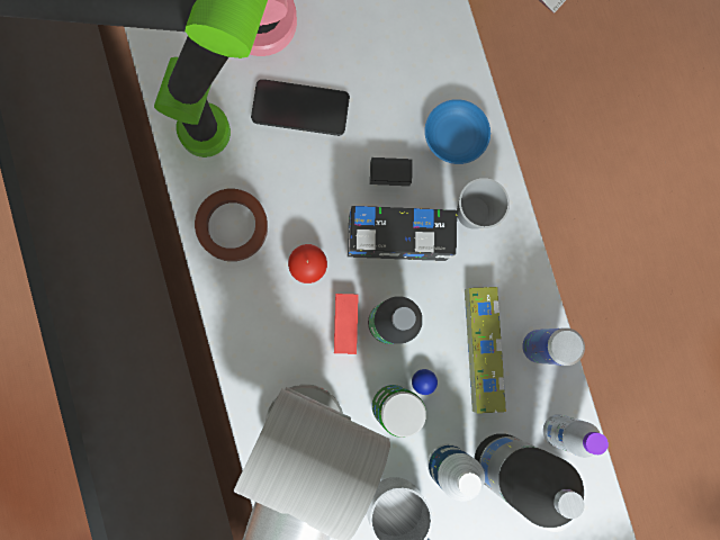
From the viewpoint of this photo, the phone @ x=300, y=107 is 1189 millimeters away.
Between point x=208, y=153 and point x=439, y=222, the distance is 375 millimeters.
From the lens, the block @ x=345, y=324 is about 1143 millimeters away.
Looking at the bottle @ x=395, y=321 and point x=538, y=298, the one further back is point x=538, y=298.
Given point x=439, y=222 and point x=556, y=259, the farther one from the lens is point x=556, y=259.
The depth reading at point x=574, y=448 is 1052 millimeters.
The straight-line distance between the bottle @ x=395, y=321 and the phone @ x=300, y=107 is 414 millimeters.
